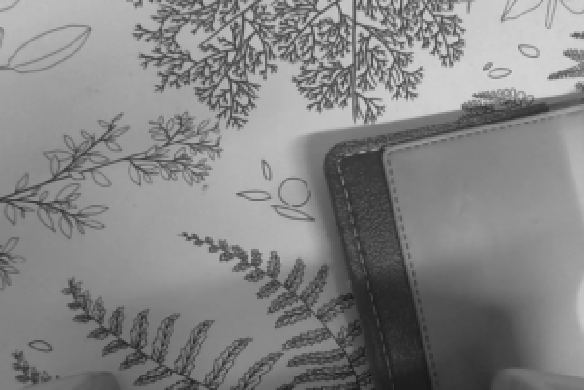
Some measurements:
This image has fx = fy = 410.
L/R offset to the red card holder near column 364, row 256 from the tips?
Right by 1 cm
